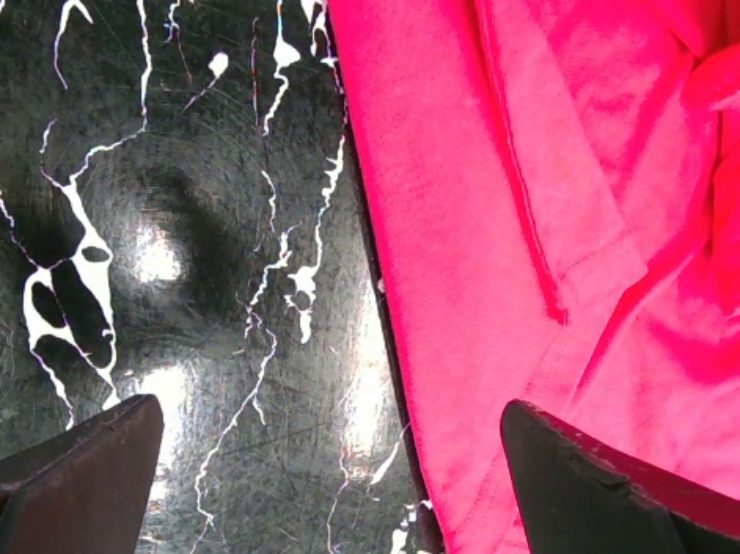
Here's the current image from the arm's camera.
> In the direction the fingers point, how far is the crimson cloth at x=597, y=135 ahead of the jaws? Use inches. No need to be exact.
5 in forward.
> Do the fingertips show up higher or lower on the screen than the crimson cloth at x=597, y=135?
The fingertips are lower in the shot.
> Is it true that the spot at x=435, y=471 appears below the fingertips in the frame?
Yes.
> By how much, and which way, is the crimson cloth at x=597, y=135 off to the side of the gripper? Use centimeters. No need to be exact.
Probably 10 cm to the right.
